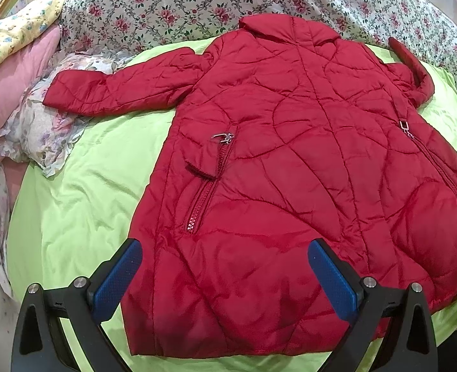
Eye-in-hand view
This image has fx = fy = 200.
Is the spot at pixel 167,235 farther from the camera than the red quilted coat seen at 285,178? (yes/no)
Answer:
no
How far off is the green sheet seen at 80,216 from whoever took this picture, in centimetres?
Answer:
24.8 centimetres
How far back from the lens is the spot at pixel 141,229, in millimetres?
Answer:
161 millimetres
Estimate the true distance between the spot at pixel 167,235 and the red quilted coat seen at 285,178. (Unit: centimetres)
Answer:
13.4 centimetres
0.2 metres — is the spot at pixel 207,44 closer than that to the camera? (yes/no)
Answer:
no
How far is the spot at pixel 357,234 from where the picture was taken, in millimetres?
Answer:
173 millimetres
